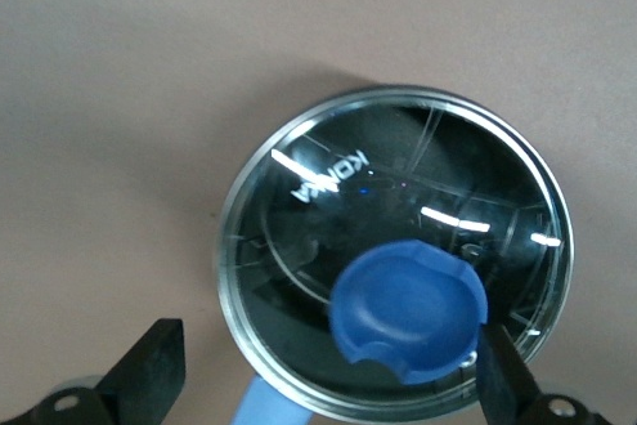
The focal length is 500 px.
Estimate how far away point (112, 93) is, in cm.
29.8
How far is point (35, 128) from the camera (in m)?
0.30
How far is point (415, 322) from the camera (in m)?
0.20
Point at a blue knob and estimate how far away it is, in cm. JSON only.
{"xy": [411, 311], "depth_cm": 19.9}
